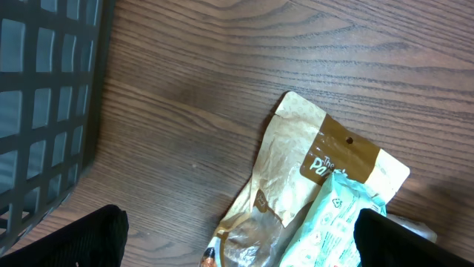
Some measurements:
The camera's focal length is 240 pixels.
the brown pouch forward distance from tips along the gripper's axis	12.3 cm.
the brown pouch L/R of the gripper	Right.
